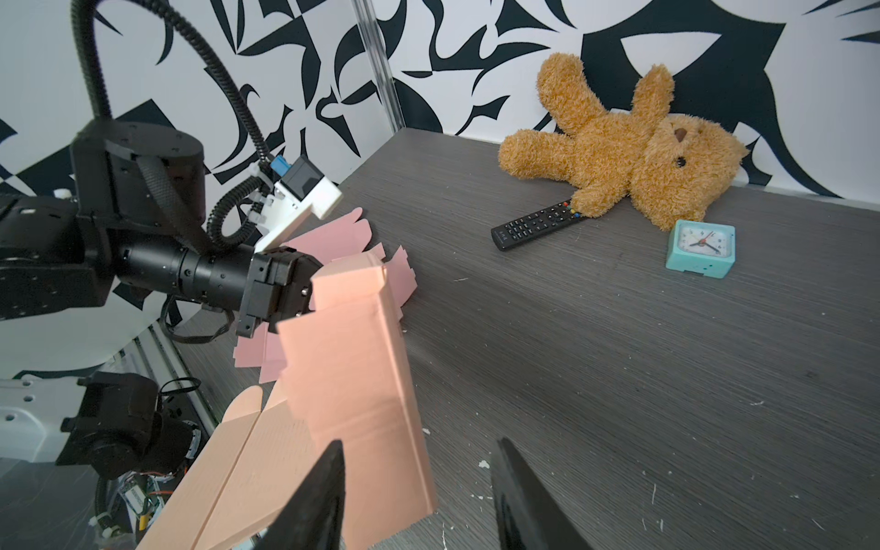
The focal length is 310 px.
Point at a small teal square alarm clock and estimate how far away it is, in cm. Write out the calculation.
Pixel: (700, 248)
Opposite edges: (698, 273), (706, 222)
Apparent span = √((706 - 698)² + (273 - 222)²) = 52 px
Physical span ≈ 6.5 cm
Distance = focal length · physical span / apparent span = 310 · 6.5 / 52 = 38.8 cm
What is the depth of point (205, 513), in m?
0.179
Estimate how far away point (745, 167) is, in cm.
47.0
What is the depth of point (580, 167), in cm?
48.8
